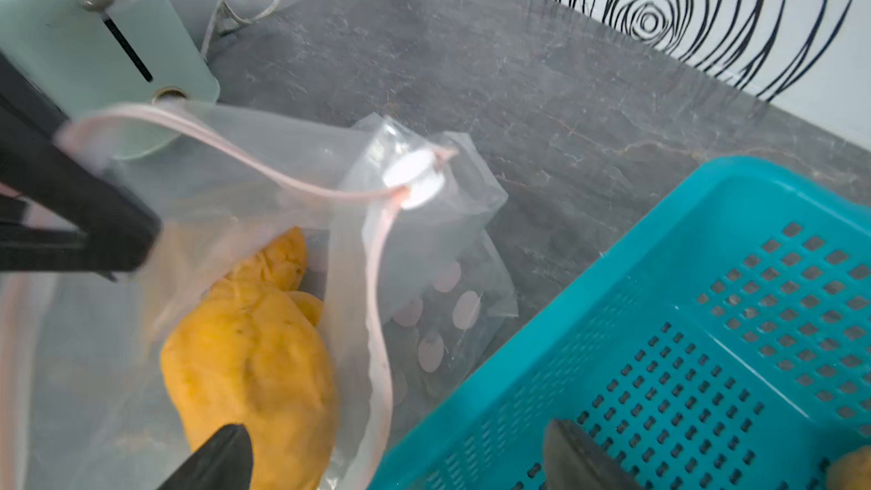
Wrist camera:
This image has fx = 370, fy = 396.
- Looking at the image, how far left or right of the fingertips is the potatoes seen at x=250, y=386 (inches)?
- 2.1 inches to the left
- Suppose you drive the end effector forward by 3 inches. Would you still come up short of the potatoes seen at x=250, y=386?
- no
